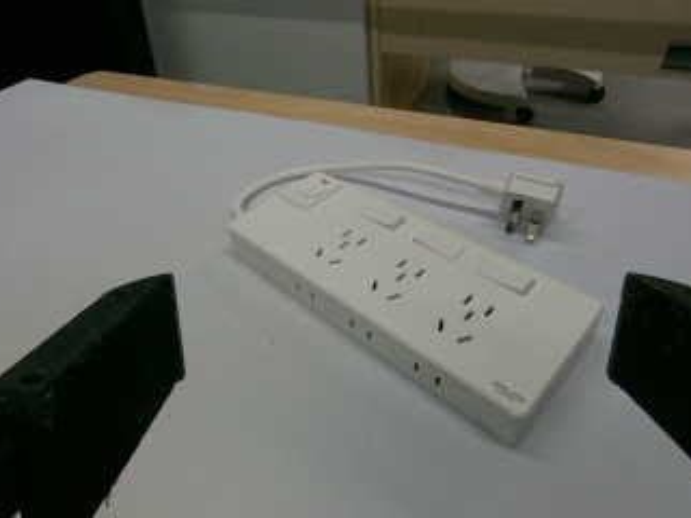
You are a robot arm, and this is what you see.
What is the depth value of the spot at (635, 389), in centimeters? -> Around 8.6 cm.
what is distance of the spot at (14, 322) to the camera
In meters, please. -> 0.290 m, roughly.
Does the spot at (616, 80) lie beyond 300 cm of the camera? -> No
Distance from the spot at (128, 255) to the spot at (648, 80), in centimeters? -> Somewhere around 229.4 cm.
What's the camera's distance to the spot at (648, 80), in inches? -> About 76.9 in from the camera.
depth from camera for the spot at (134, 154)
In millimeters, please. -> Looks like 445 mm.
